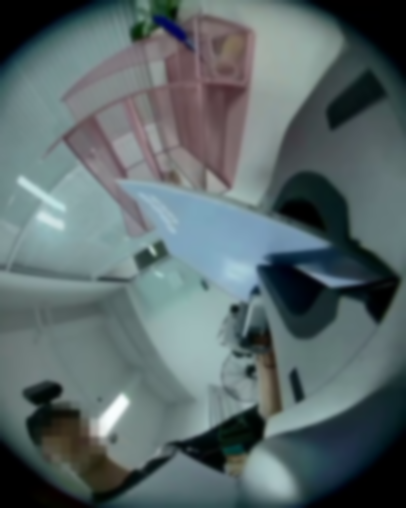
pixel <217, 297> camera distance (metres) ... 2.08
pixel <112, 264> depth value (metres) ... 1.30
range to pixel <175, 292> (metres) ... 2.10
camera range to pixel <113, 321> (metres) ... 2.09
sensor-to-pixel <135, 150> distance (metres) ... 0.45
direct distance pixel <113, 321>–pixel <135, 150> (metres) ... 3.02
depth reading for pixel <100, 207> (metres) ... 0.62
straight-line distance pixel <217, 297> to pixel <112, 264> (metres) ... 1.74
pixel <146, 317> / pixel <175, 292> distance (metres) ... 0.79
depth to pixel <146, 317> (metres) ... 2.06
